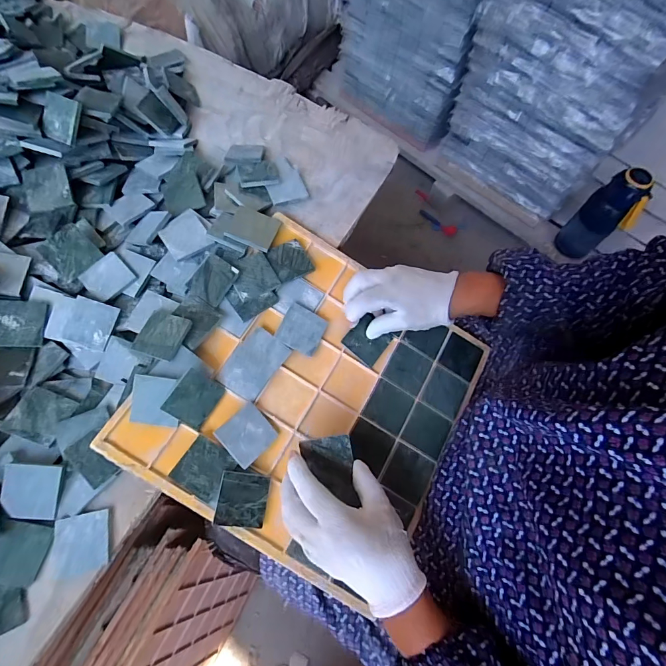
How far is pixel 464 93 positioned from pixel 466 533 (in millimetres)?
919

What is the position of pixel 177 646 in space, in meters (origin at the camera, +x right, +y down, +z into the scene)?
(-0.230, 0.464, 0.553)

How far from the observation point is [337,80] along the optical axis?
1.09 metres

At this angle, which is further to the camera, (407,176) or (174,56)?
(407,176)

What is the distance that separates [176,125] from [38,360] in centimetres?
34.7

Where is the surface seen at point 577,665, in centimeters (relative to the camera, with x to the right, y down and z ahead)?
(14.1, 19.2, 21.6)

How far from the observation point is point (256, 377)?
40.7 cm

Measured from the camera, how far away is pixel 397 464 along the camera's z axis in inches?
16.29

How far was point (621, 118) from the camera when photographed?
2.187 feet

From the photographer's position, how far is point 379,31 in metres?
0.90

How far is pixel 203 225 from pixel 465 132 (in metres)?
0.77

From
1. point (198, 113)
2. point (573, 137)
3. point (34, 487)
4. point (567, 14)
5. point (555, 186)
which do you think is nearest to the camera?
point (34, 487)

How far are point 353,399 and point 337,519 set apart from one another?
0.14 meters

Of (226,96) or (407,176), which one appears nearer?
(226,96)

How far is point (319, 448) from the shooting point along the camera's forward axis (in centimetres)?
36.0

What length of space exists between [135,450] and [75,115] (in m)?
0.38

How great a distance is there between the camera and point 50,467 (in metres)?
0.36

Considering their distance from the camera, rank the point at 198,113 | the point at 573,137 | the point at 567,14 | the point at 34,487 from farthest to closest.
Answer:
the point at 573,137
the point at 567,14
the point at 198,113
the point at 34,487

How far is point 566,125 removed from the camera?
0.75 metres

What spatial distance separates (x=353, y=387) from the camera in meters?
0.43

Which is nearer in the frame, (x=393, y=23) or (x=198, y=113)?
(x=198, y=113)

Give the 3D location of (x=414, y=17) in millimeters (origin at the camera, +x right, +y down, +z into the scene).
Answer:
(182, -700, 829)

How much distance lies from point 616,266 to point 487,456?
0.757 feet
